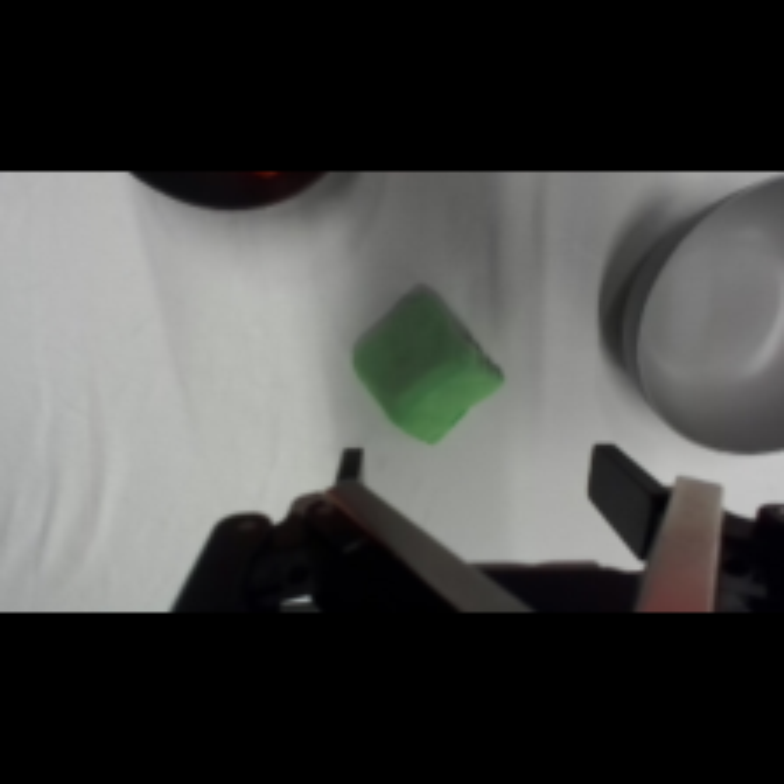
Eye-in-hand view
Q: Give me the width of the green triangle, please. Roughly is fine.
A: about 8 centimetres
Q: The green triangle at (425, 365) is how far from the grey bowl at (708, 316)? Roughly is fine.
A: about 22 centimetres
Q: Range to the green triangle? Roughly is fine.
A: about 29 centimetres
